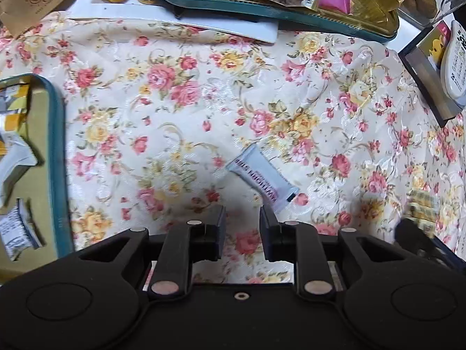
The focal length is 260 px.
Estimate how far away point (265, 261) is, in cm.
22.3
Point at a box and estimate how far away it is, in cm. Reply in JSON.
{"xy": [429, 75], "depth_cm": 26.5}
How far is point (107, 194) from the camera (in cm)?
20.6
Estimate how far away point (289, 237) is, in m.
0.100
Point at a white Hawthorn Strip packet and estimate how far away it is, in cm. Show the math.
Pixel: (261, 178)
Edge pixels: (240, 154), (288, 205)
Size in the image = sqrt((288 - 240)**2 + (205 - 154)**2) = 70 px
Real size ~ 6.2 cm
Distance from the camera = focal length * real size / size in the image = 260 * 6.2 / 70 = 23.0 cm
